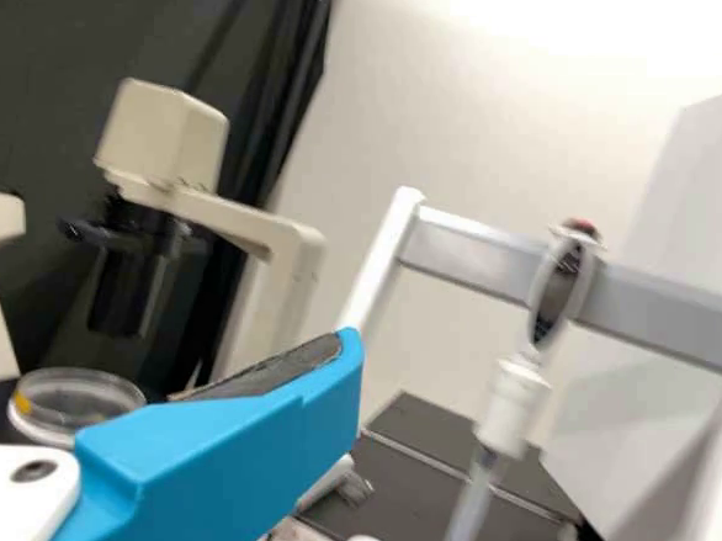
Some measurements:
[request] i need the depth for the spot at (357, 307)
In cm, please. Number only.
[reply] 43.6
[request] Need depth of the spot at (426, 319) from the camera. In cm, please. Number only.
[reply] 125.4
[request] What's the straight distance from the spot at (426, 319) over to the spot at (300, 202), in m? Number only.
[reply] 0.419
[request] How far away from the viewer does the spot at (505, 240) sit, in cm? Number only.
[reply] 40.2
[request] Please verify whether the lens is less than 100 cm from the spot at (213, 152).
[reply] Yes.
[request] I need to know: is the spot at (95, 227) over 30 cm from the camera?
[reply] Yes.
